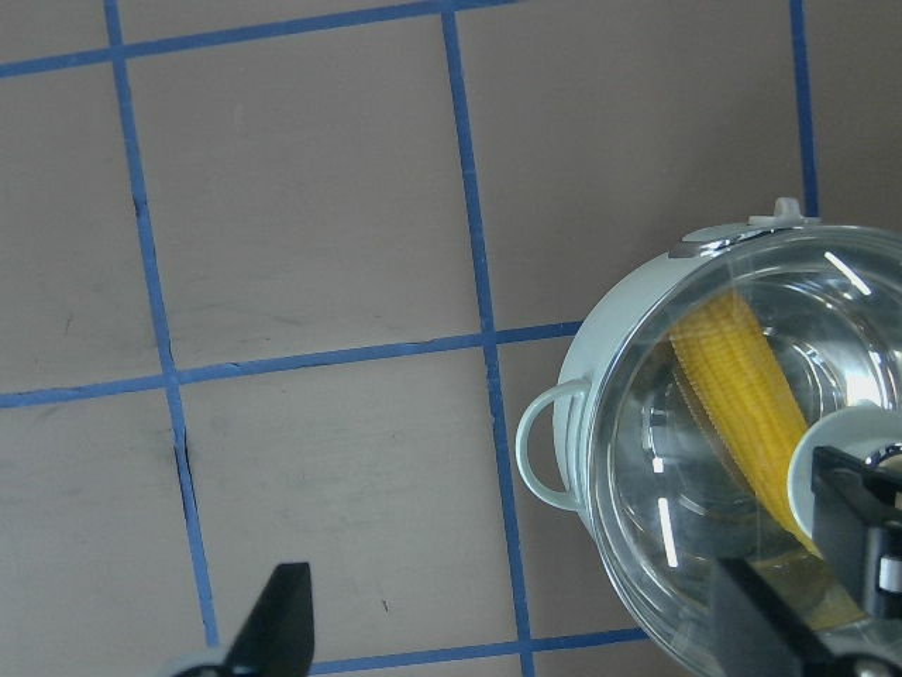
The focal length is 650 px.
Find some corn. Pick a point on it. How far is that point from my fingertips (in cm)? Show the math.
Where the fingertips would meet: pixel (505, 575), depth ≈ 16.0 cm
Corn: pixel (737, 380), depth ≈ 38.4 cm
Ahead = object depth − fingertip depth = 38.4 − 16.0 = 22.4 cm
Right of the fingertips ≈ 15.3 cm
Down from the fingertips ≈ -3.3 cm
Straight-line distance = √(ahead² + right² + down²) = √(22.4² + 15.3² + (-3.3)²) = 27.3 cm
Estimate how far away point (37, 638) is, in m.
0.504
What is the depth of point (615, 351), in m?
0.347
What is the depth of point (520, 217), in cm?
47.1
